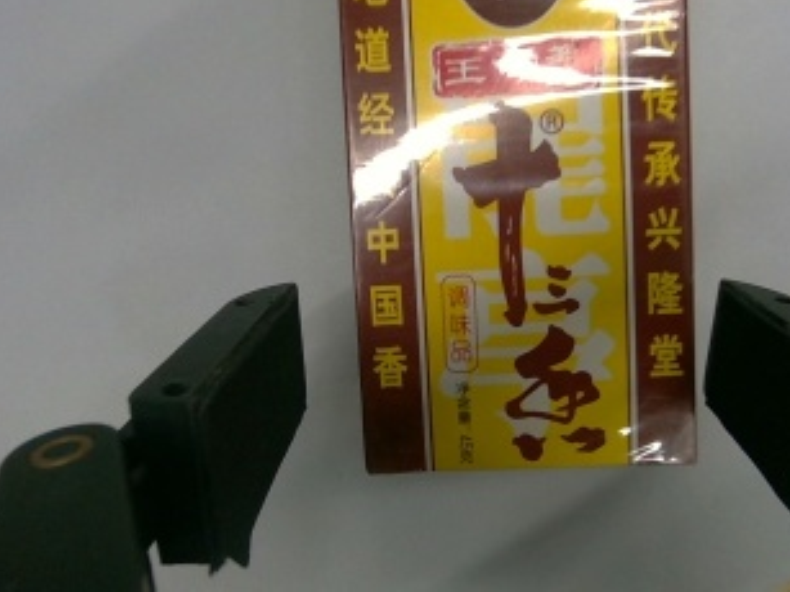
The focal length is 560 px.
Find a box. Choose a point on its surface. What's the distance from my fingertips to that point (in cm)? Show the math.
Where the fingertips would meet: pixel (499, 315), depth ≈ 11.2 cm
Box: pixel (518, 104), depth ≈ 9.2 cm
Forward = object depth - fingertip depth = 9.2 - 11.2 = -2.0 cm
Right of the fingertips ≈ 0.1 cm
Down from the fingertips ≈ -3.6 cm
Straight-line distance = √(forward² + right² + down²) = √((-2.0)² + 0.1² + (-3.6)²) = 4.1 cm
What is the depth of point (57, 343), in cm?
12.3
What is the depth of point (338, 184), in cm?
11.9
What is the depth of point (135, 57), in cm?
11.9
